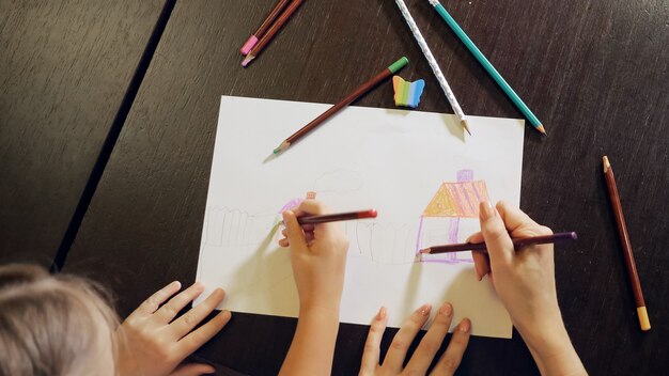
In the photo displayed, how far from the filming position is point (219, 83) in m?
0.68

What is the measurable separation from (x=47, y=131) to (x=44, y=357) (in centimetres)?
35

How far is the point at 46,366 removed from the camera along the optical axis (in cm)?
43

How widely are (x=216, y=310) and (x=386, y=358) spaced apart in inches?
8.9

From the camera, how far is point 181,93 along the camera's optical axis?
26.7 inches

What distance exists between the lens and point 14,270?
503 millimetres

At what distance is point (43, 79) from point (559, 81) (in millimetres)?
696

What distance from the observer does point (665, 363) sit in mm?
599

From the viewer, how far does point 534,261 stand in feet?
1.90

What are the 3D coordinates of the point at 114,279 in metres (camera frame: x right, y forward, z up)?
(-0.29, 0.64, -0.12)

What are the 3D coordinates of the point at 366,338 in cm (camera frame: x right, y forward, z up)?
(4, 62, -19)

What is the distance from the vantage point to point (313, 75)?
674mm

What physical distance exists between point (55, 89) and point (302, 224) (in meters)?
0.39

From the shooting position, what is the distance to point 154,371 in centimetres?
62

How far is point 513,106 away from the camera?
65 centimetres

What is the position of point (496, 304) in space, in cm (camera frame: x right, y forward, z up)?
(20, 62, -15)

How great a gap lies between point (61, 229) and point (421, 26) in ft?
1.81

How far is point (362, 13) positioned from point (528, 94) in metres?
0.25
